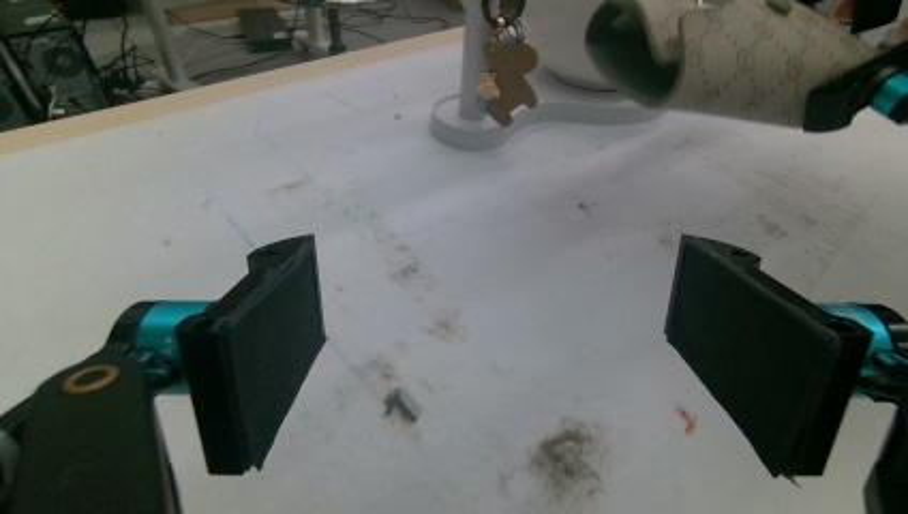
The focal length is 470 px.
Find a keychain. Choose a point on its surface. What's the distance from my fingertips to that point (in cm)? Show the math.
Where the fingertips would meet: at (493, 287), depth ≈ 11.4 cm
Keychain: at (506, 91), depth ≈ 29.7 cm
Forward = object depth - fingertip depth = 29.7 - 11.4 = 18.3 cm
Right of the fingertips ≈ 2.4 cm
Down from the fingertips ≈ -11.4 cm
Straight-line distance = √(forward² + right² + down²) = √(18.3² + 2.4² + (-11.4)²) = 21.7 cm
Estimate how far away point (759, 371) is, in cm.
7.7
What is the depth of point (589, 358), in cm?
20.5
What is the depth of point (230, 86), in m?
0.370
